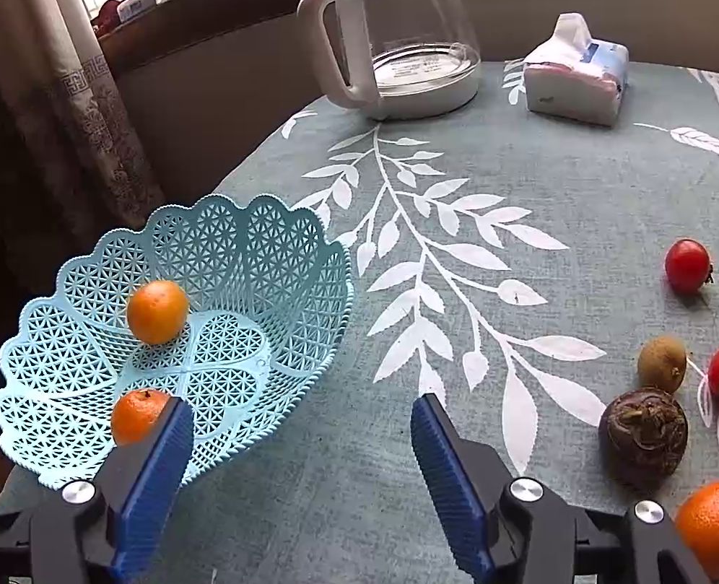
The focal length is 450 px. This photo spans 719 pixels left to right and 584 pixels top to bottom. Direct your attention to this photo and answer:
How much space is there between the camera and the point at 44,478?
0.477ft

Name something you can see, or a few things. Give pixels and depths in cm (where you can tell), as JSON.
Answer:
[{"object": "dark wrinkled fruit", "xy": [644, 437], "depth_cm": 14.6}, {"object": "tissue pack", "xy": [577, 70], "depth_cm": 33.4}, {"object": "glass kettle", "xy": [399, 29]}, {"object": "light blue lattice basket", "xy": [276, 261], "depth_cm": 27.7}]

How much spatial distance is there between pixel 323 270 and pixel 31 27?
3.200ft

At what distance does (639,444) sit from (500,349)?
90 millimetres

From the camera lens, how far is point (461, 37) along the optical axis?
15.90 inches

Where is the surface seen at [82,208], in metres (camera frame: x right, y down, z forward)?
(-0.694, -0.215, 0.957)

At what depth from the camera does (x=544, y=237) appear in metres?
0.27

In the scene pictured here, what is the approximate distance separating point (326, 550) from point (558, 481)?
0.10 meters

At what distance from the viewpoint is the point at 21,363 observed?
0.21m

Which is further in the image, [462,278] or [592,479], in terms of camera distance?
[462,278]

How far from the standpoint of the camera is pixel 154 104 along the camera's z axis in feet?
2.84

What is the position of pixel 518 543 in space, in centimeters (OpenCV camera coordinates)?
(3.0, 4.5, 6.7)

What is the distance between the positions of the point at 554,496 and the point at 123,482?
0.281 ft

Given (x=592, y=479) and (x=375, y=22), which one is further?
(x=375, y=22)

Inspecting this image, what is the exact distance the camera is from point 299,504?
179 millimetres

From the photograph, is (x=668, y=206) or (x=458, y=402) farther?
(x=668, y=206)

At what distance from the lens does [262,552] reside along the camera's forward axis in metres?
0.17

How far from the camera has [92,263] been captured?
0.27 metres
